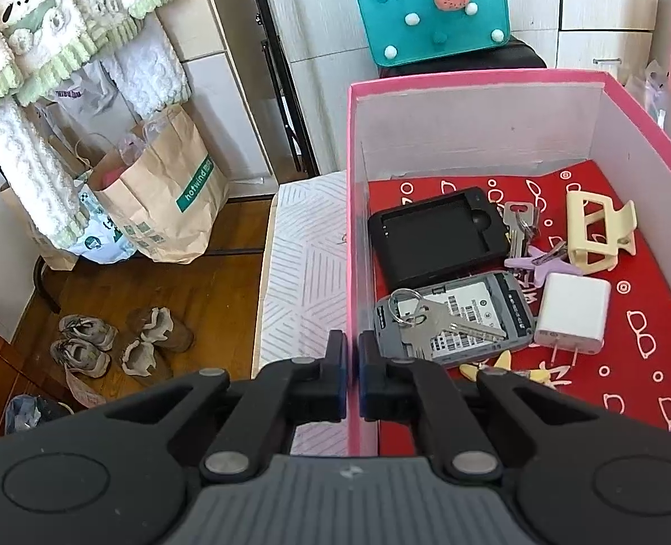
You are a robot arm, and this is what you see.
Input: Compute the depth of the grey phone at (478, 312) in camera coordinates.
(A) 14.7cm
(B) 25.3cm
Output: (B) 25.3cm
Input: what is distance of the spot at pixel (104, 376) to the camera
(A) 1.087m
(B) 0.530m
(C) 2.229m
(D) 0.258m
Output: (A) 1.087m
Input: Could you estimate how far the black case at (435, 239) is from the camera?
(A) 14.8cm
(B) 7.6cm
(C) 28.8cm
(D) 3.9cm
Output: (C) 28.8cm
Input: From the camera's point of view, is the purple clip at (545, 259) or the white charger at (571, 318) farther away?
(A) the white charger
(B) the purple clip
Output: (B) the purple clip
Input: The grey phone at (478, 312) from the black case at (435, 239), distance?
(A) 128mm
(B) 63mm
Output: (B) 63mm
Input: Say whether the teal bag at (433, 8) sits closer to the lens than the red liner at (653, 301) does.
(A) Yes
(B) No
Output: (B) No
